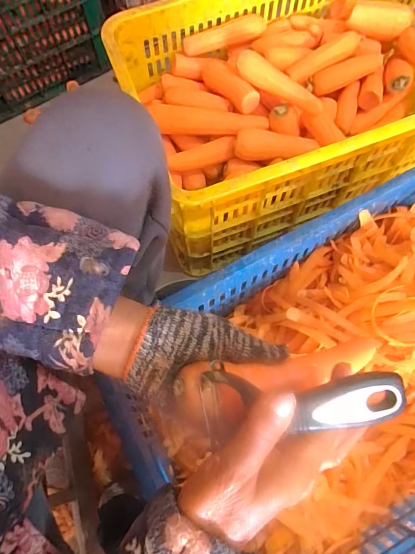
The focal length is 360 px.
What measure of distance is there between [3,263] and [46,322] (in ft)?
0.171

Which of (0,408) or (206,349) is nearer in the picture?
(206,349)

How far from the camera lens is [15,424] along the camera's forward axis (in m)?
0.306

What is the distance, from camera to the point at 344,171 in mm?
566

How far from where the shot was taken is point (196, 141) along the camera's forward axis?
0.608 metres

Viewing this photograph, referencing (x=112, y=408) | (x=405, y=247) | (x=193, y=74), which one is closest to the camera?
(x=112, y=408)

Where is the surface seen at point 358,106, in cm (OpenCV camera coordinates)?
(25.1, -28.3, 63.1)

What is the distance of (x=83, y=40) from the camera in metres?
0.814

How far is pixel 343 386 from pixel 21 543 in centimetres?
30.1

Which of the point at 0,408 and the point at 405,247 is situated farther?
the point at 405,247

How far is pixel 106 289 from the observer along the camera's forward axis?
257mm

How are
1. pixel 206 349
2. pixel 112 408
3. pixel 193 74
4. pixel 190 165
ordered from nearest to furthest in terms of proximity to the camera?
pixel 206 349 < pixel 112 408 < pixel 190 165 < pixel 193 74

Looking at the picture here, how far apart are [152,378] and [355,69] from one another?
622 mm

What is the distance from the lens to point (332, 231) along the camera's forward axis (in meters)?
0.464

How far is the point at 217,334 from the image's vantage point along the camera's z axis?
258 mm

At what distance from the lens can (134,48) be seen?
1.988ft

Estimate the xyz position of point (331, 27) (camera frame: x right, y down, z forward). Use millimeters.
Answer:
(210, -421, 648)

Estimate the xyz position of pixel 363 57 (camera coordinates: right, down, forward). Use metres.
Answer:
(0.254, -0.356, 0.621)

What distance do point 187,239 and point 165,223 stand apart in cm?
21.6

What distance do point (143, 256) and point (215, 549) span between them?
0.272m

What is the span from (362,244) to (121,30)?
480mm

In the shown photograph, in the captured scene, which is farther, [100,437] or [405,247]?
[100,437]

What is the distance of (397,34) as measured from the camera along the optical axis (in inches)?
24.90
